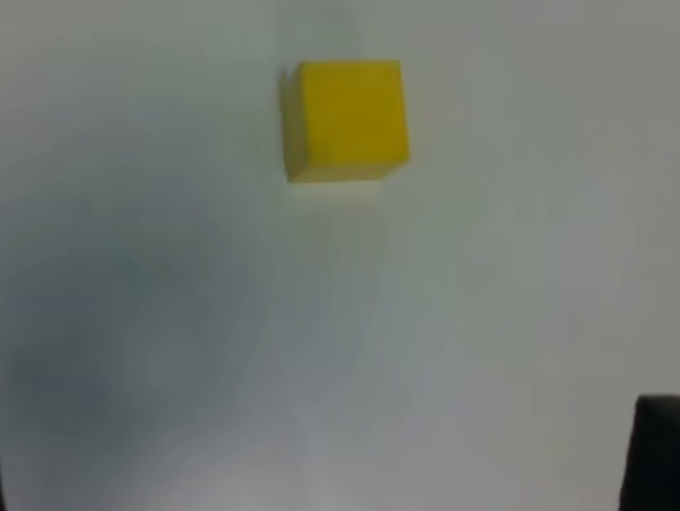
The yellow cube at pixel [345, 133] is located 22.8 centimetres from the end effector's fingertips.
